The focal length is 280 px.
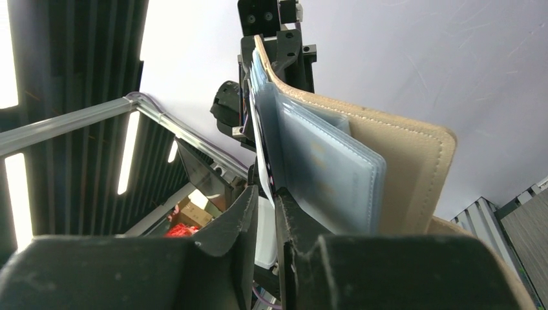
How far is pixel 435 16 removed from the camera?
1.669ft

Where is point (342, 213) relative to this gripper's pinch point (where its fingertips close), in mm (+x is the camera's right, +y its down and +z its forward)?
(33, 5, -31)

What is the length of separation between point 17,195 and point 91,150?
67.0cm

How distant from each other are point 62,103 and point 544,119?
106.84 inches

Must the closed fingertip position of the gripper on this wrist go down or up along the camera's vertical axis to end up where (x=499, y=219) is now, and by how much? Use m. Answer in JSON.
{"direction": "down", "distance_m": 0.103}

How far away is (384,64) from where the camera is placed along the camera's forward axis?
1.889ft

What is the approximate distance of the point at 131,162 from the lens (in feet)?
11.016

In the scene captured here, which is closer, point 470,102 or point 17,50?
point 470,102

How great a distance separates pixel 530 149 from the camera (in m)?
0.545

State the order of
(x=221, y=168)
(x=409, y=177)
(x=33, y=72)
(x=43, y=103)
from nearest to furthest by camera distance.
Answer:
(x=409, y=177) < (x=221, y=168) < (x=33, y=72) < (x=43, y=103)

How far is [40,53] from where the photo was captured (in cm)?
185.1

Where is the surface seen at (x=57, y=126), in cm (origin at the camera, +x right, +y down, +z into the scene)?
(-49.8, -7.4, 64.8)

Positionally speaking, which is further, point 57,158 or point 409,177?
point 57,158

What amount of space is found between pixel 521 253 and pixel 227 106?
51.9 centimetres

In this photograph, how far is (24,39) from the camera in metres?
1.732

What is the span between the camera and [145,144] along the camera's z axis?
3434 millimetres

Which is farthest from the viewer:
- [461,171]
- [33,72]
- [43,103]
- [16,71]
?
[43,103]

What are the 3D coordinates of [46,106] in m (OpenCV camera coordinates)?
(-1.667, -0.385, 2.059)

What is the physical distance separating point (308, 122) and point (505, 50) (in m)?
0.582

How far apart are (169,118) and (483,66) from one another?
784mm

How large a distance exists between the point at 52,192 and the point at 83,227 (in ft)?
2.661

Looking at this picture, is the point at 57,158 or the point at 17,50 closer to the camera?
the point at 17,50

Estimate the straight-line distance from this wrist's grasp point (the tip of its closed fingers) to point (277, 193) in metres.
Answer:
0.018

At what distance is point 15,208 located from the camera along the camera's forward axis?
224.8 cm

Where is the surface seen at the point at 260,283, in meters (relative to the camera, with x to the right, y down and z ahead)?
(-0.018, 0.224, 0.501)

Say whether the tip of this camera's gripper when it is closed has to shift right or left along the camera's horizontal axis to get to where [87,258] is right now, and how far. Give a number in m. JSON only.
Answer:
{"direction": "left", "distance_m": 0.018}

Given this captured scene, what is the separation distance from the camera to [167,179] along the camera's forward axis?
14.182 ft
